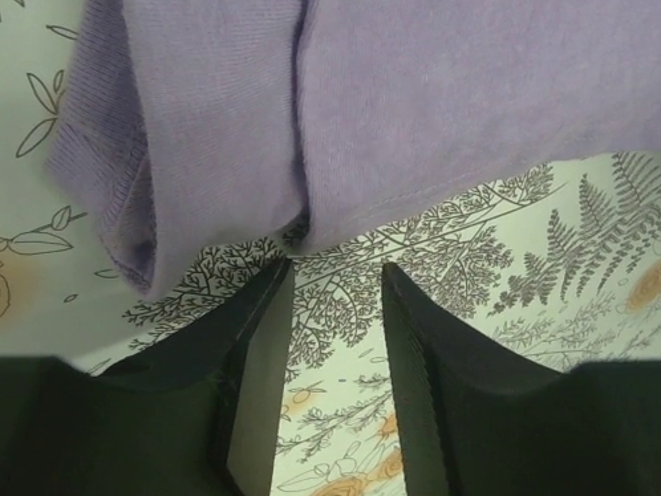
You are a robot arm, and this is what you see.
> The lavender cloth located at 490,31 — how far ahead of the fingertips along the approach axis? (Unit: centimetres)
Something like 3.0 centimetres.
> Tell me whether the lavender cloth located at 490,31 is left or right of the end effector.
Going by the photo, right.
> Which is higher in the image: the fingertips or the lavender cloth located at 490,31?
In the image, the lavender cloth located at 490,31 appears higher than the fingertips.
